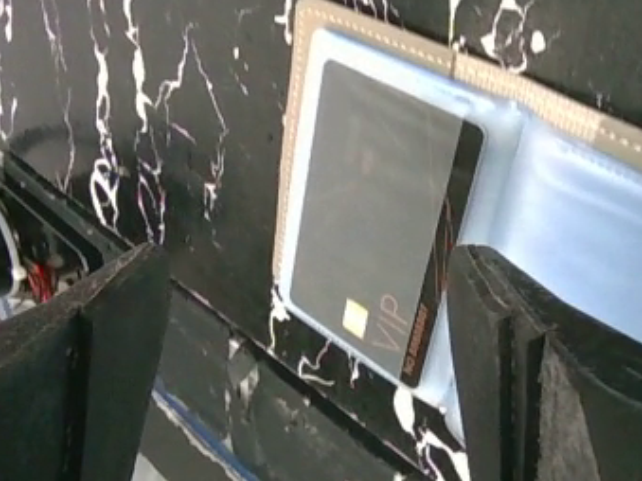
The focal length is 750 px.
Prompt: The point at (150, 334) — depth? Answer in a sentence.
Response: The camera's distance to the point at (150, 334) comes out to 13.4 centimeters.

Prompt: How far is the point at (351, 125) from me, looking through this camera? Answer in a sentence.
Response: The point at (351, 125) appears at a camera distance of 20.8 centimeters.

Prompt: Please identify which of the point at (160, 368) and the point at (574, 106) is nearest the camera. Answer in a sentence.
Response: Of the two, the point at (160, 368) and the point at (574, 106), the one nearest the camera is the point at (574, 106).

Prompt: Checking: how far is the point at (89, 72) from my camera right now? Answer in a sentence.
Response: The camera's distance to the point at (89, 72) comes out to 34.3 centimeters.

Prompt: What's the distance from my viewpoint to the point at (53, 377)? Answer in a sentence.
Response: Measured from the camera, the point at (53, 377) is 9.0 centimeters away.

